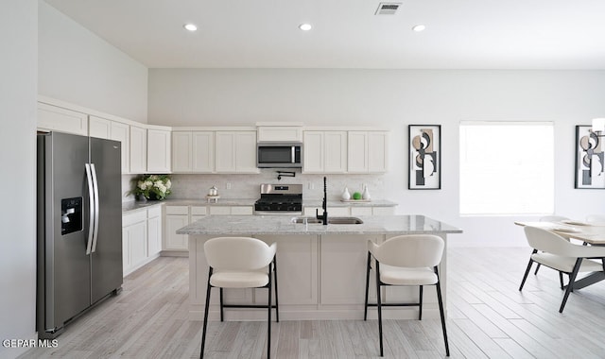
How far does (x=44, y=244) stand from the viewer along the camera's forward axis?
2.54 m

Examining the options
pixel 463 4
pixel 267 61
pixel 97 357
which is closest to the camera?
pixel 97 357

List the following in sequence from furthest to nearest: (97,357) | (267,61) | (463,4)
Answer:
(267,61) > (463,4) > (97,357)

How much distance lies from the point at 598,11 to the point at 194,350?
17.2 ft

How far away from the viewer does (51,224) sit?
8.34 ft

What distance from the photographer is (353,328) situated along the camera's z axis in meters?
2.77

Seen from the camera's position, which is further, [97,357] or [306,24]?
[306,24]

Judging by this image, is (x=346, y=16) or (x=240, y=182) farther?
(x=240, y=182)

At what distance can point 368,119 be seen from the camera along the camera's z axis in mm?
5625

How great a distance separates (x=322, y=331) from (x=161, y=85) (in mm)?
4850

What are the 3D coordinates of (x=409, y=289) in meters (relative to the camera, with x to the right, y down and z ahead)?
(0.96, 0.98, 2.92)

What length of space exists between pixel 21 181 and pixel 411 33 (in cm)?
426

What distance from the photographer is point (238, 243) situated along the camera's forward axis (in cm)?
228

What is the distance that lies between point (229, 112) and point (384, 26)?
288 cm

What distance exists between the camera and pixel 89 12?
145 inches

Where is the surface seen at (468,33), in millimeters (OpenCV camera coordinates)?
(2097, -1846, 4148)

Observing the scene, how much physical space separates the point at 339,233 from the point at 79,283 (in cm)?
229

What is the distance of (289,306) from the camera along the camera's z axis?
293 centimetres

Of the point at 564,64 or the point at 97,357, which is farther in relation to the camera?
the point at 564,64

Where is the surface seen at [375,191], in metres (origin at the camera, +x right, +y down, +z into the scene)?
(1.26, 0.20, 5.63)

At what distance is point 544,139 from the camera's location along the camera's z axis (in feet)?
18.8

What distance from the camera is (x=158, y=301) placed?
3369 mm

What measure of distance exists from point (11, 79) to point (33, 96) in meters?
0.20
